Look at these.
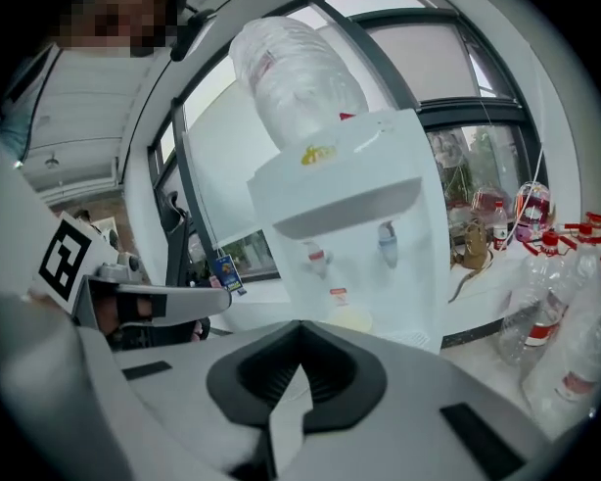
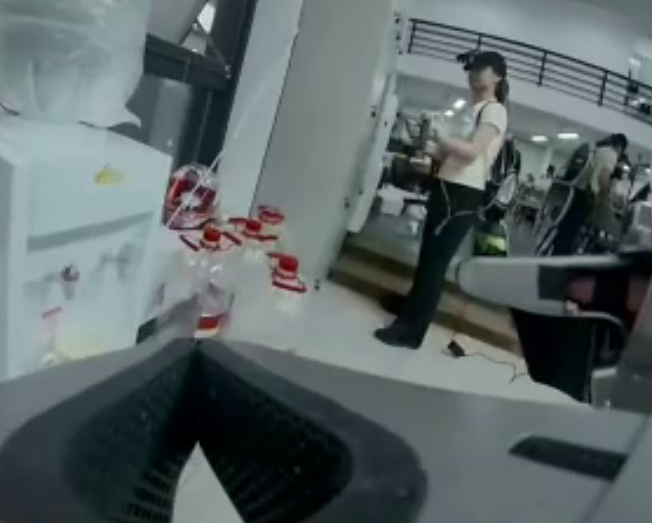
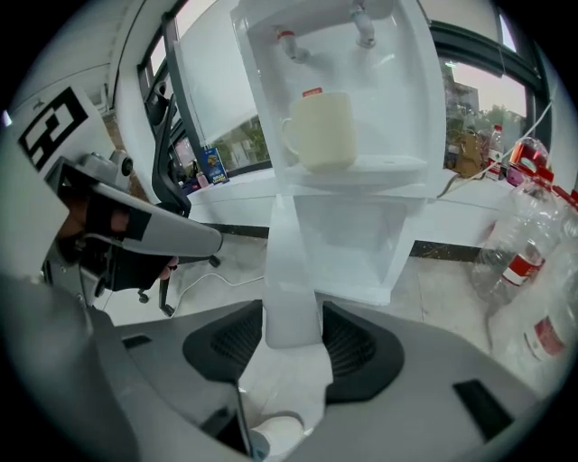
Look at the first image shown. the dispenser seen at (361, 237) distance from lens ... 22.9 cm
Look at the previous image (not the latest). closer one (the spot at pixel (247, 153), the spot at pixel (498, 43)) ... the spot at pixel (247, 153)
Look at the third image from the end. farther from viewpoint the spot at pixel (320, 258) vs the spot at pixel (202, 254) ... the spot at pixel (202, 254)
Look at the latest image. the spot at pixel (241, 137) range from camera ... 86.3 cm
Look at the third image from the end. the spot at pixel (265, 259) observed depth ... 112.1 cm
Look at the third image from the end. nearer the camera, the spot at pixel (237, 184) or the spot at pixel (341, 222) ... the spot at pixel (341, 222)
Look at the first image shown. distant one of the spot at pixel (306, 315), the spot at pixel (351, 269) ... the spot at pixel (306, 315)
